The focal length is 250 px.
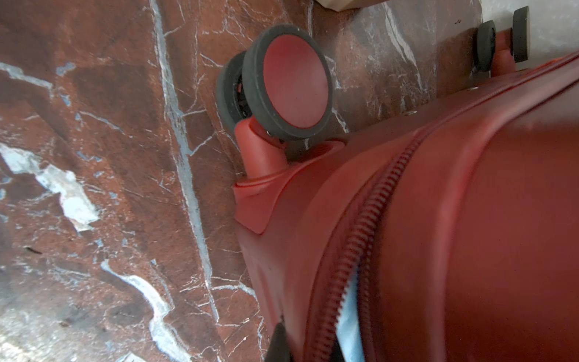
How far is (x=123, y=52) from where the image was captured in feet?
0.46

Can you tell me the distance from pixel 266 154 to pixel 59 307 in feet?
0.42

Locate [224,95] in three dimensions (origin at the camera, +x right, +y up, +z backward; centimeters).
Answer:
(-3.5, 4.4, -14.4)

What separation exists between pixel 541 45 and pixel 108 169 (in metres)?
0.48

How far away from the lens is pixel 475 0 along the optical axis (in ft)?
1.02

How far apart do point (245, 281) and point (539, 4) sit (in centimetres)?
45.2

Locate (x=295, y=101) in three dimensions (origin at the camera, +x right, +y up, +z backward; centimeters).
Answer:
(0.4, 3.7, -12.7)

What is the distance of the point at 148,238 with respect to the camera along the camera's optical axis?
14.7 cm

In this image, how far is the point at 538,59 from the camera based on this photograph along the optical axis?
0.31m

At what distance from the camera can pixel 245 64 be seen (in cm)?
12.3

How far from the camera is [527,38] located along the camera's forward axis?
0.28 metres

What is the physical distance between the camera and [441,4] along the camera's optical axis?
27.5 centimetres

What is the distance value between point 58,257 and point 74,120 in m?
0.06

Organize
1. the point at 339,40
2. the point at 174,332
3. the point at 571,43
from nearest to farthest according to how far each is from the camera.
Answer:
the point at 174,332
the point at 339,40
the point at 571,43

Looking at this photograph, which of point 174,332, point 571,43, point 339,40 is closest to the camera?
point 174,332

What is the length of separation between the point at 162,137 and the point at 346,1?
153 millimetres

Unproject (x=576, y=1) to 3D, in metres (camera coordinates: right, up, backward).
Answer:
(0.331, 0.193, -0.271)

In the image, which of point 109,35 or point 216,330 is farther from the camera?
point 216,330

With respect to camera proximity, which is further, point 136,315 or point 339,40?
point 339,40

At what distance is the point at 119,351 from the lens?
14.3 centimetres

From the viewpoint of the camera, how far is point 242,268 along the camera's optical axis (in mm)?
176
